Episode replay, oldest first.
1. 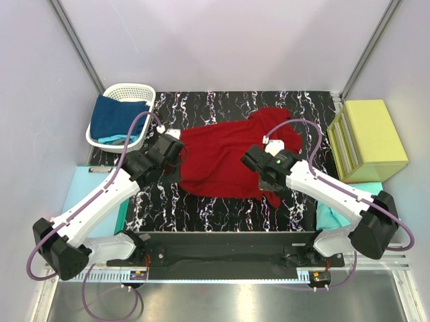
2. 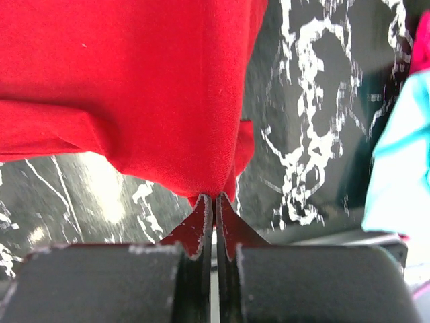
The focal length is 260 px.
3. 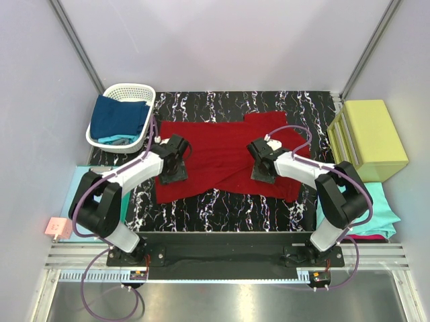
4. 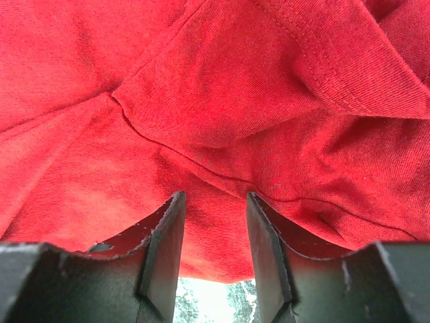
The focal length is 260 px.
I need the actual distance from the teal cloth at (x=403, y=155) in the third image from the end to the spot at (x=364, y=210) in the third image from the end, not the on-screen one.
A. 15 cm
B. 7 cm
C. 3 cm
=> B
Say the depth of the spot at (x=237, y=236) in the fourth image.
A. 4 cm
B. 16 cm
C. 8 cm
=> B
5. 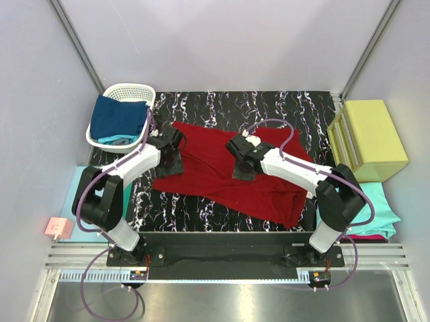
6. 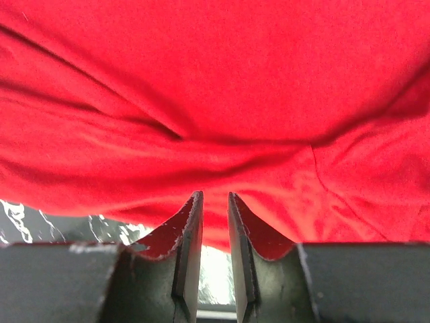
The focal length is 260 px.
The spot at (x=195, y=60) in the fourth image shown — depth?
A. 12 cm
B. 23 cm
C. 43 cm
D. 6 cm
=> A
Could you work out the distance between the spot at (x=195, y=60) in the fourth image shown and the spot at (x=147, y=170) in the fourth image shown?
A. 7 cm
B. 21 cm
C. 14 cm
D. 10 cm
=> A
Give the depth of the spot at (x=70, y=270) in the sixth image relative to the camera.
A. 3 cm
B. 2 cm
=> A
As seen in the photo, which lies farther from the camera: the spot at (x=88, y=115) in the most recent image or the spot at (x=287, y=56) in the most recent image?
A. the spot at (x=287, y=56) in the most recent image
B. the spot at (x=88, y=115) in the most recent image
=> B
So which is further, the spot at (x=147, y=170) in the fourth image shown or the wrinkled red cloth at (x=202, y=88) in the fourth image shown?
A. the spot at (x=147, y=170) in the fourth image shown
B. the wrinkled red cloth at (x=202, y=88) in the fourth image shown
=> A
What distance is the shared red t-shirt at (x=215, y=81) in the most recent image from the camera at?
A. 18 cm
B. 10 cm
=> A
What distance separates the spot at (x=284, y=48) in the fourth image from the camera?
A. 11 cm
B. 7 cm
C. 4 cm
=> A
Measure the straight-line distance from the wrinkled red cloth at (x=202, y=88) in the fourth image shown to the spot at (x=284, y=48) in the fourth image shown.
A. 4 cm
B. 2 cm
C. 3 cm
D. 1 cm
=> A
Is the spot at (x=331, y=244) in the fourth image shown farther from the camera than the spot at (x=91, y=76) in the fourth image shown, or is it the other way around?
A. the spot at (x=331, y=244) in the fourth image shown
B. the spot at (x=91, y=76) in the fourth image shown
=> B
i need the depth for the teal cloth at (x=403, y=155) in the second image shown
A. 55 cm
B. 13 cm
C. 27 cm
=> C
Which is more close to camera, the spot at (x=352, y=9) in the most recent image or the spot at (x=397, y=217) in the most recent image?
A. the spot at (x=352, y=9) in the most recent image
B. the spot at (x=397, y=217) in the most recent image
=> A
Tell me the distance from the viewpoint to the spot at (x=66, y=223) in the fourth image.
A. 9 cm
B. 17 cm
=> B
